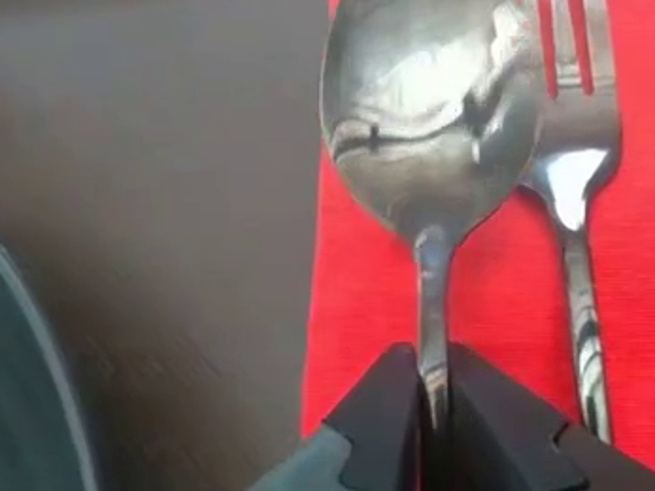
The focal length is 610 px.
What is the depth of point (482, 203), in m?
0.106
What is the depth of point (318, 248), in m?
0.134
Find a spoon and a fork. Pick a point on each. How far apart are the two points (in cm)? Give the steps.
Spoon: pixel (433, 68), depth ≈ 10.7 cm
Fork: pixel (576, 157), depth ≈ 12.1 cm
Difference in the image plane ≈ 3.2 cm
Depth difference = 12.1 - 10.7 = 1.4 cm
Straight-line distance = sqrt(difference in the image plane^2 + depth difference^2) = sqrt(3.2^2 + 1.4^2) = 3.5 cm
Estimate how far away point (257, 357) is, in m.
0.132
